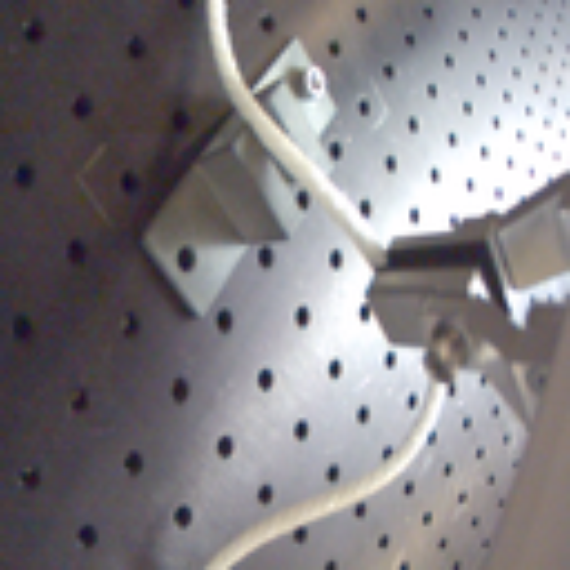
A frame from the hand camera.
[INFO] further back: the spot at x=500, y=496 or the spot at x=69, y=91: The spot at x=500, y=496
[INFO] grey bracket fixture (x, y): x=224, y=180
